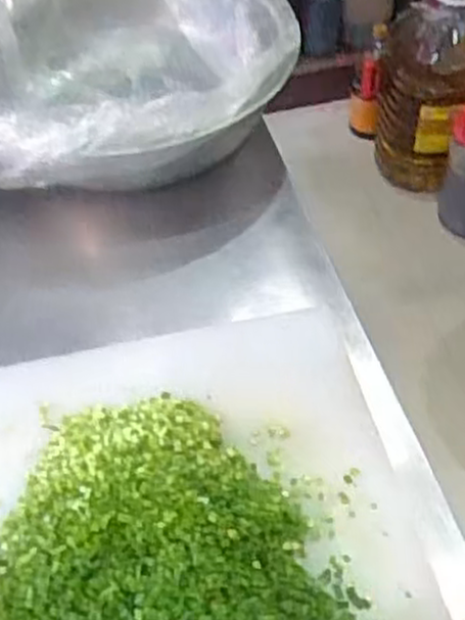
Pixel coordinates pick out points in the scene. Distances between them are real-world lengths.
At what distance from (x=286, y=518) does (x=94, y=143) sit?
0.340 meters

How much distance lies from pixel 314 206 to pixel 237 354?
40.12 inches

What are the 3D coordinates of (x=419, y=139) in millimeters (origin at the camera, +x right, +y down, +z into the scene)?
(370, -337, 1582)

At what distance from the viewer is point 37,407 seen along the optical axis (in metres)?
0.632

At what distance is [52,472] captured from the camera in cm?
57.3

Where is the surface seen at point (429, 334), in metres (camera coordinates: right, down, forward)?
(0.361, 0.045, 1.472)

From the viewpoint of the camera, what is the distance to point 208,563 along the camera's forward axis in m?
0.514

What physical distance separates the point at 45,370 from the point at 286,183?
0.964 ft

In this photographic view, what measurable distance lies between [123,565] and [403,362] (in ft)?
3.341

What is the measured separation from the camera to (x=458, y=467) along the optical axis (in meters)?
1.362

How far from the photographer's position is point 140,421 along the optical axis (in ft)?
1.949

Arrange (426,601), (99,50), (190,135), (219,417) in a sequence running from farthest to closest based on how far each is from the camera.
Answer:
1. (99,50)
2. (190,135)
3. (219,417)
4. (426,601)

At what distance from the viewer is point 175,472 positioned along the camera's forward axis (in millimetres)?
556

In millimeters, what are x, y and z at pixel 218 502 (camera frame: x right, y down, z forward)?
(-10, 129, 543)

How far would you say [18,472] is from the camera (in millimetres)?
599

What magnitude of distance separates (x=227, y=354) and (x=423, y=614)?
0.246m

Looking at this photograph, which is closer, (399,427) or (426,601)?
(426,601)

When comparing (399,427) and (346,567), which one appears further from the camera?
(399,427)

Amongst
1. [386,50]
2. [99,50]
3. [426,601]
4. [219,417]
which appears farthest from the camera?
[386,50]

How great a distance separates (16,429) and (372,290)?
993 millimetres

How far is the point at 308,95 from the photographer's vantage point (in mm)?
1839

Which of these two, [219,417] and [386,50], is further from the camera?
[386,50]

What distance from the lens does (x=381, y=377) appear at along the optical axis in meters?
0.660
